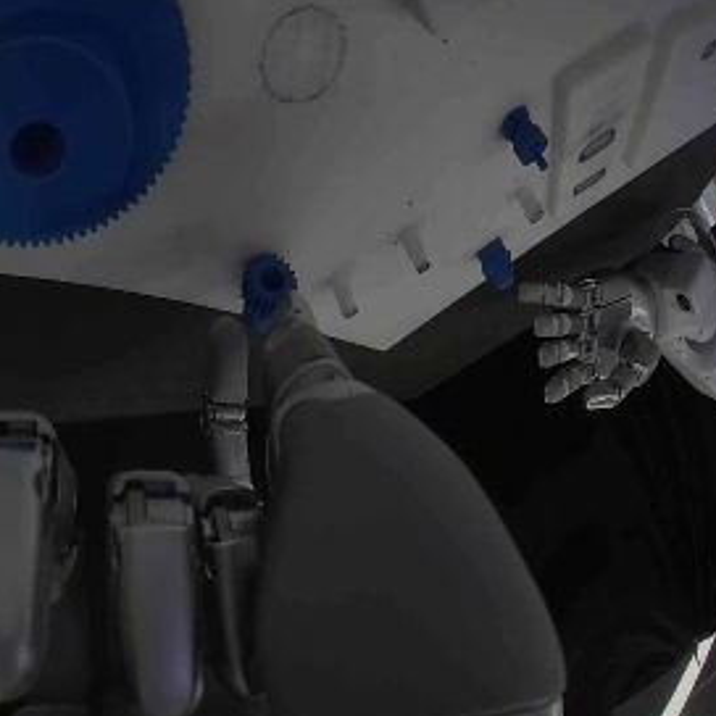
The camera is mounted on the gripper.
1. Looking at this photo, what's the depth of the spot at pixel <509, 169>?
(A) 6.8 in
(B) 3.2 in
(A)
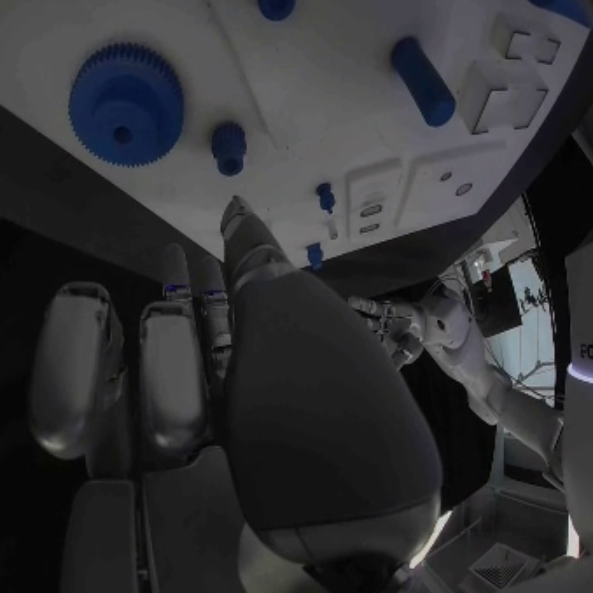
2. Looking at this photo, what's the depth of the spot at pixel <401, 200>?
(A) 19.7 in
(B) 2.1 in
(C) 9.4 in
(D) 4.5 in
(C)
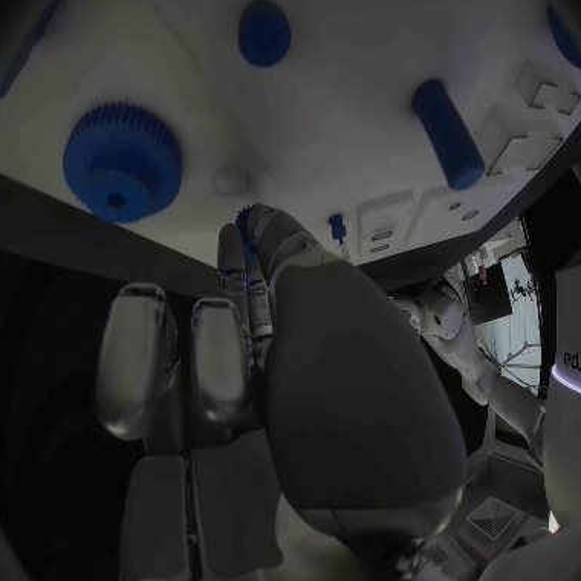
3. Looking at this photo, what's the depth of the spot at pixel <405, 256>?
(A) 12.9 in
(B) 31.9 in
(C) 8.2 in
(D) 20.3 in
(A)
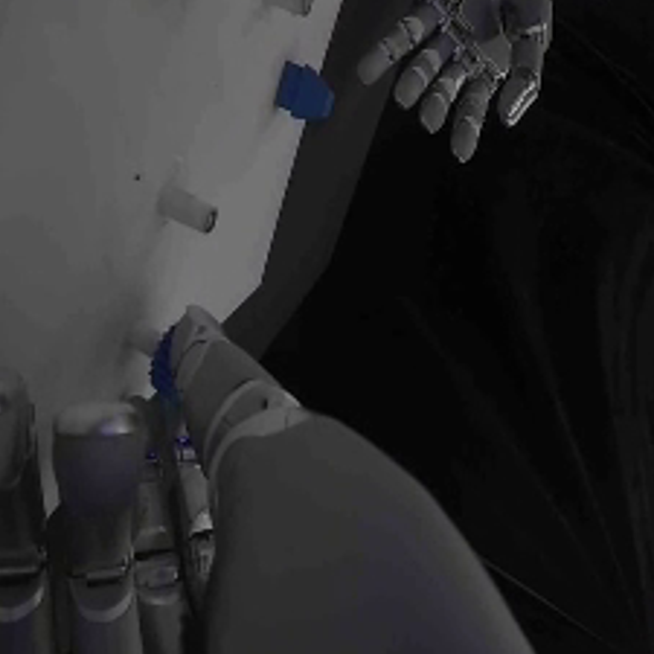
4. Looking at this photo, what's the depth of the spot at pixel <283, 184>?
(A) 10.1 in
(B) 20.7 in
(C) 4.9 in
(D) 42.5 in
(A)
